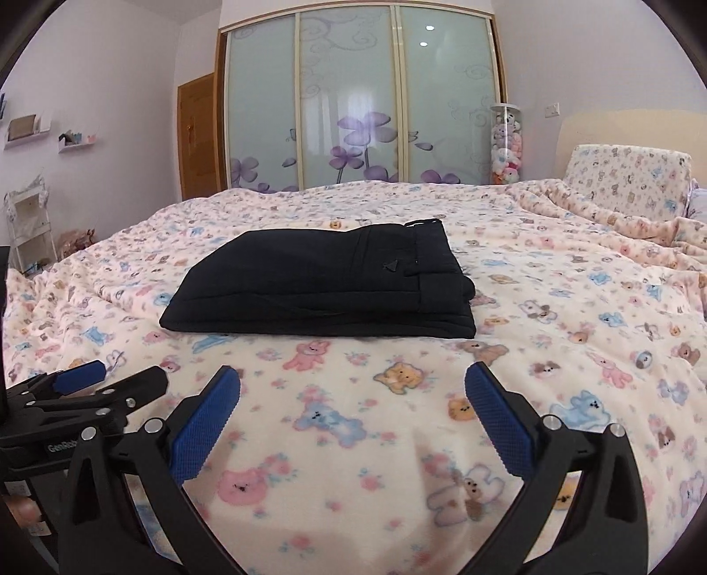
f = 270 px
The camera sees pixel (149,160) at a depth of 2.1 metres.
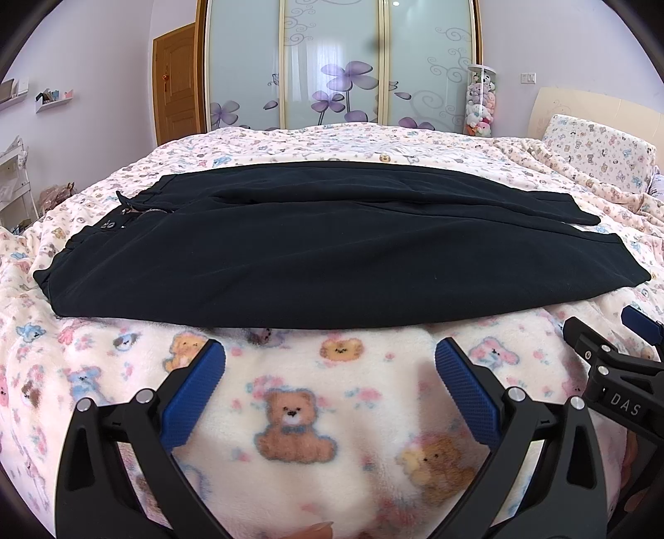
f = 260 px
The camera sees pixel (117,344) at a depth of 0.1 metres.
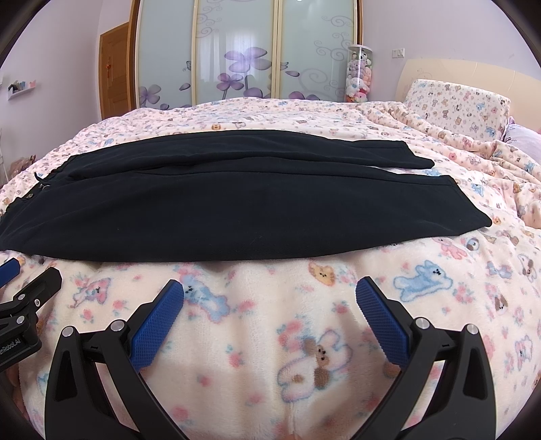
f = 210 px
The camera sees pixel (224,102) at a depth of 1.1 metres.
